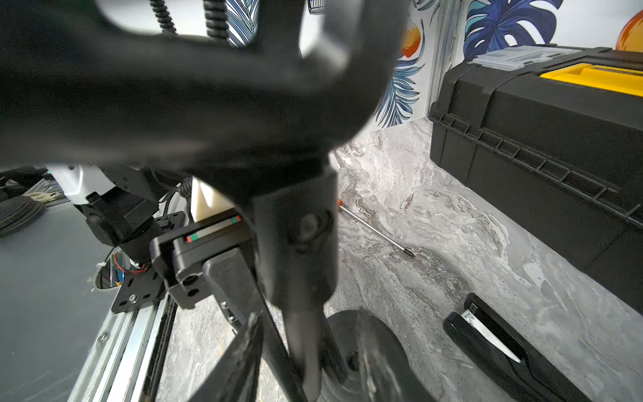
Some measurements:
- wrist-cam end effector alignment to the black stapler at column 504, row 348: 18.9 cm right; 13.6 cm down.
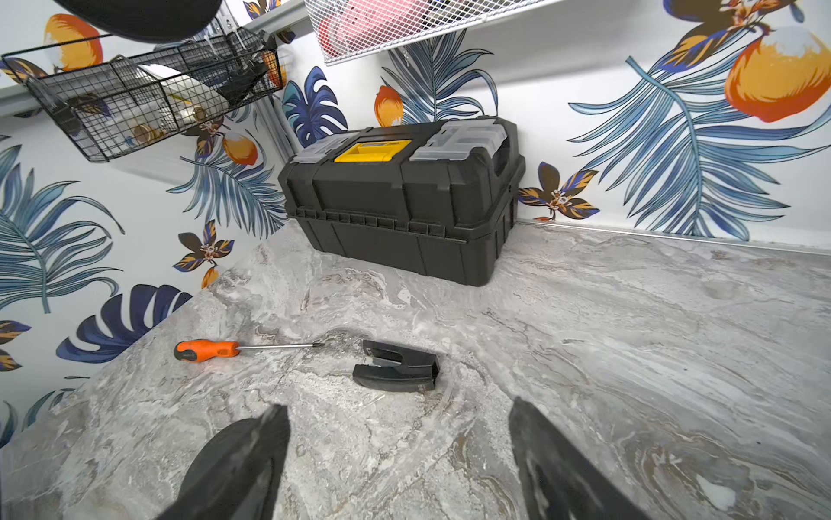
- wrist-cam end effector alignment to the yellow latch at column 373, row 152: 5.1 cm left; 1.5 cm up.
